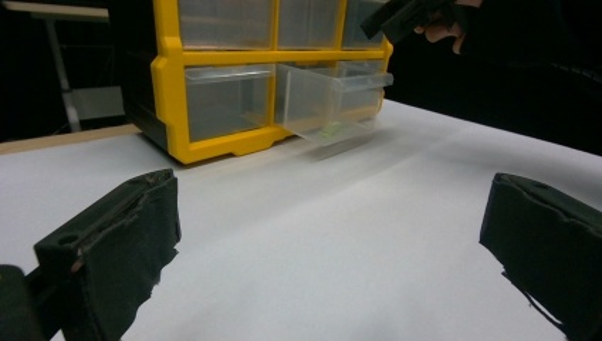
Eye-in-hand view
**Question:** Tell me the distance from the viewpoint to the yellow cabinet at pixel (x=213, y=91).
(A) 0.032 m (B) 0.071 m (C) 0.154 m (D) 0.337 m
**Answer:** D

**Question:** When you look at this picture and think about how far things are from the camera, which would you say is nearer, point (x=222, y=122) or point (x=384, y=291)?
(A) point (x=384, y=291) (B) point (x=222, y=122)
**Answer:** A

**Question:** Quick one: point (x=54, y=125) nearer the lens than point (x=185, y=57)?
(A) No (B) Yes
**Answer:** A

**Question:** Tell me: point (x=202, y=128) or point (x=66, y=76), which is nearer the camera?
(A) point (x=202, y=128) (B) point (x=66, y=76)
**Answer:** A

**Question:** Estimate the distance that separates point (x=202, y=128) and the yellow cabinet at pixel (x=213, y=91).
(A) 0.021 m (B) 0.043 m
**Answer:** B

